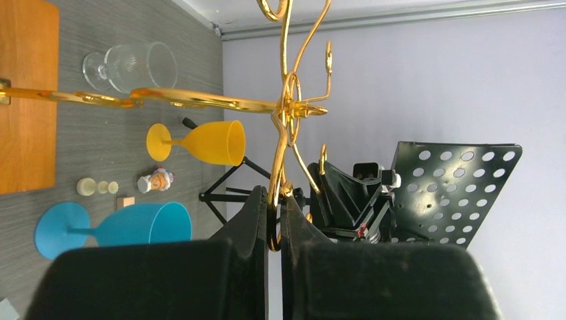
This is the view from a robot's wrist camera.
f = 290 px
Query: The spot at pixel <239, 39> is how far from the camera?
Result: 85.9 centimeters
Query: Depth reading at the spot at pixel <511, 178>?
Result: 73.6 centimeters
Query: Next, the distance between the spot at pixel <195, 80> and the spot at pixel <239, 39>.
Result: 24.7 centimeters
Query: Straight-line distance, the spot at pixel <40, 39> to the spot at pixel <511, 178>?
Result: 97.9 centimeters
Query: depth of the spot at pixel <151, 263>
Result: 3.3 centimeters
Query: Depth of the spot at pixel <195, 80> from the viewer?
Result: 69.9 centimeters
